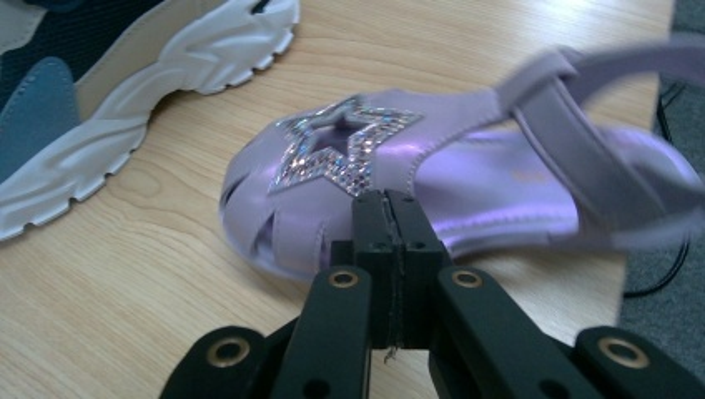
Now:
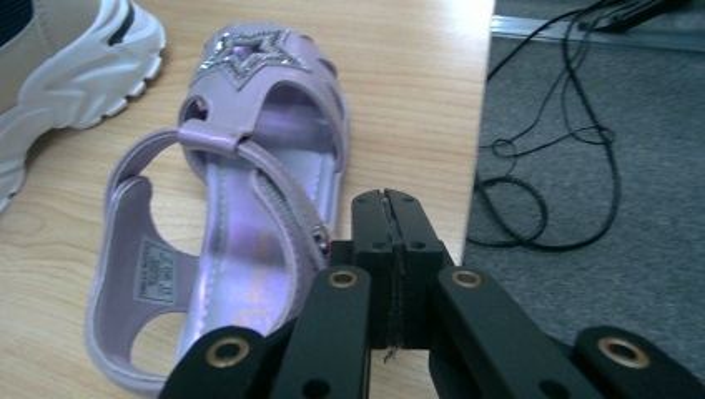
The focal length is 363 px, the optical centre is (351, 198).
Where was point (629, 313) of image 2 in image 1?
hidden
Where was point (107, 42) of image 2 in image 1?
[250, 10]
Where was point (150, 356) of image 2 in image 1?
hidden
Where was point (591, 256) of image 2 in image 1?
[640, 308]
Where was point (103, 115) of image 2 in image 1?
[228, 84]
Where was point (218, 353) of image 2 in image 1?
on the gripper
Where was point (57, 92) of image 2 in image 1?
[194, 54]
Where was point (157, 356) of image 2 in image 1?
hidden
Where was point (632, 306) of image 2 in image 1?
hidden
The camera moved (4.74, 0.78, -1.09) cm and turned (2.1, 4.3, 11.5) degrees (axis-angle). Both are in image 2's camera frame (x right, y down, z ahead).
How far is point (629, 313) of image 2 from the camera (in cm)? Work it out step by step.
Match in image 1: hidden, so can't triangulate
Estimated depth ~ 69.2 cm
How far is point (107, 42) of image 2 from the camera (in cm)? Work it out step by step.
Match in image 1: (250, 10)
Lens distortion: small
Without the rotation = (250, 10) rotated by (-2.1, -4.3, -11.5) degrees = (187, 48)
Disparity in x = 187 - 107 = 80 px
Pixels from centre = 187 - 351 = -164 px
Depth = (focal length * move right - pixels from centre * move ahead) / disparity = (363 * 4.74 - (-164) * (-1.09)) / 80 = (1720.62 - 178.76) / 80 = 1541.86 / 80 = 19.3 cm
